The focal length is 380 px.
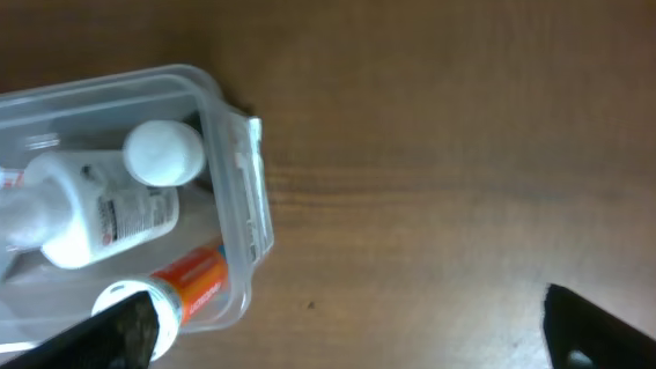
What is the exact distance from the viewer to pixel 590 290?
0.262 meters

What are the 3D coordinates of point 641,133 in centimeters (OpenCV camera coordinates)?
(21.5, -3.5, 25.0)

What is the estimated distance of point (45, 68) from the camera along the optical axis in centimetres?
29.8

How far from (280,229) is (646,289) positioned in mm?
262

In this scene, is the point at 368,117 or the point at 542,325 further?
the point at 368,117

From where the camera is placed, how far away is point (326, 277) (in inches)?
11.16

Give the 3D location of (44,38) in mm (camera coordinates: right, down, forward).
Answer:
(-224, -116, 296)

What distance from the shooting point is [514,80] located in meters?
0.257

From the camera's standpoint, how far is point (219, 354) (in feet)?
0.980

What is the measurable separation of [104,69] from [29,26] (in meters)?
0.073

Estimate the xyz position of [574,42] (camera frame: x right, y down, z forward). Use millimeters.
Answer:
(170, -98, 250)

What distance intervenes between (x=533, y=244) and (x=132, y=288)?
0.823 ft

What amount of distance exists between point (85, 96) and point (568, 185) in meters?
0.305

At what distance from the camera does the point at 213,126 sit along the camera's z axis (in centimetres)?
18.1

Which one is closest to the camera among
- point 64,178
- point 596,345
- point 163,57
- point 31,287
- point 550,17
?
point 596,345

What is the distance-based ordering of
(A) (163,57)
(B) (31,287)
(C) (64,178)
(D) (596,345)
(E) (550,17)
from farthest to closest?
1. (B) (31,287)
2. (A) (163,57)
3. (E) (550,17)
4. (C) (64,178)
5. (D) (596,345)

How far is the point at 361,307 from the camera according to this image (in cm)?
28.2

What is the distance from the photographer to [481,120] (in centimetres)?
26.1

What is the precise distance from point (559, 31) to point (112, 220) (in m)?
0.308

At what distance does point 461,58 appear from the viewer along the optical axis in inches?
10.23

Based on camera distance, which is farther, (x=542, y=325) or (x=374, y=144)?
(x=374, y=144)

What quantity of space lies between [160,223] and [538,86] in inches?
10.92

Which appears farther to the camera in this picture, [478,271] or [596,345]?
[478,271]
